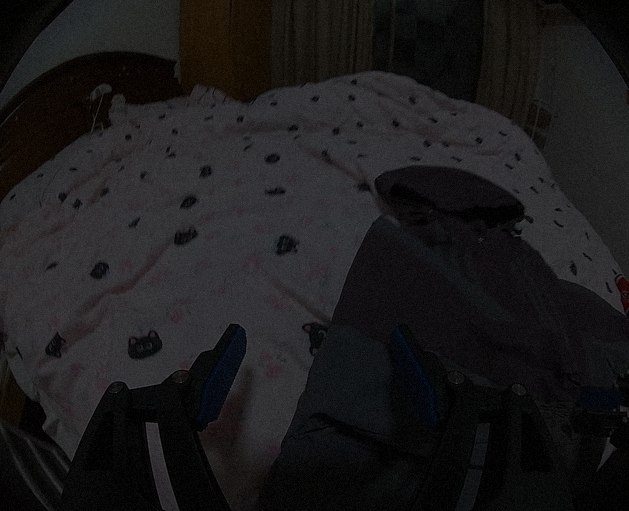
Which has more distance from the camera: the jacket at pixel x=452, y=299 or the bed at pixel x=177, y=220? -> The bed, by depth.
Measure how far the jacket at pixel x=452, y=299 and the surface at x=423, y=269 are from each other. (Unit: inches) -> 1.3 in or so.
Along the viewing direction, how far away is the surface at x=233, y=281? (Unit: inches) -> Depth: 8.1 in.
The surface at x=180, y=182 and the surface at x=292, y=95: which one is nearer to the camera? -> The surface at x=180, y=182, by the look of it.
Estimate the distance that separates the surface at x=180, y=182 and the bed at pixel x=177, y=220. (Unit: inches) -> About 5.3 in.
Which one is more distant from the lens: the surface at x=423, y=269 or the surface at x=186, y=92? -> The surface at x=186, y=92, it's more distant.
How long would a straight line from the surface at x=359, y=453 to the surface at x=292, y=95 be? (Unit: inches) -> Roughly 34.1 in in a straight line.
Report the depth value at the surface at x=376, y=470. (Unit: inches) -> Depth: 3.7 in.
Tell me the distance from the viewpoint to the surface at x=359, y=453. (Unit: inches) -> It's roughly 4.0 in from the lens.
